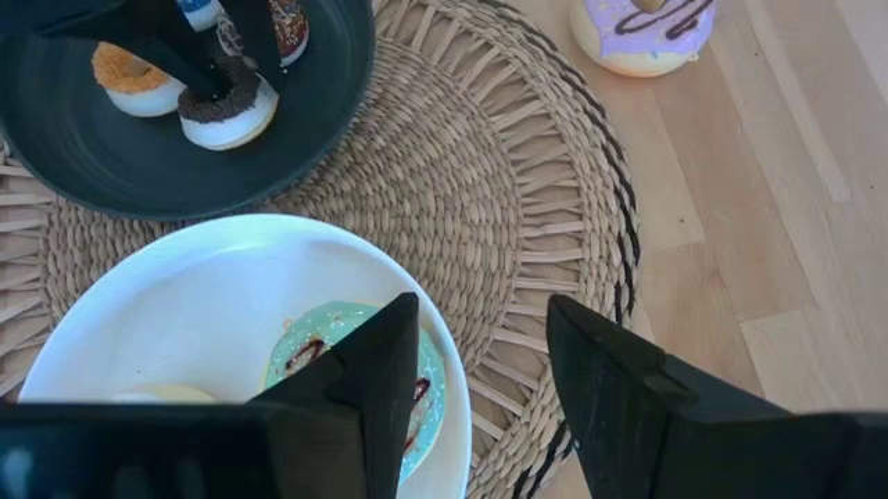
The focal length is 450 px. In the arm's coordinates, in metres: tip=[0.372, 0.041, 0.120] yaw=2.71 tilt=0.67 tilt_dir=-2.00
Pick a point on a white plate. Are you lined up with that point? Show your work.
White plate: pixel (174, 323)
Going straight down, the gripper lands at: (463, 359)
Gap right in the picture ≈ -0.145 m
Gap up in the picture ≈ 0.016 m
Picture right, in the arm's axes = (cos(yaw), sin(yaw)) = (cos(2.71), sin(2.71)) = (-0.908, 0.418)
Picture up, in the arm's axes = (-sin(yaw), cos(yaw)) = (-0.418, -0.908)
Move = gap right × picture right + gap up × picture up = -0.145 × (-0.908, 0.418) + 0.016 × (-0.418, -0.908) = (0.125, -0.075) m
New position = tip + move = (0.372, 0.041) + (0.125, -0.075) = (0.497, -0.034) m
Length of the move = √(0.125² + (-0.075)²) = 0.146 m
Lined up (within 0.02 m)? 0.146 ≥ 0.02, so no
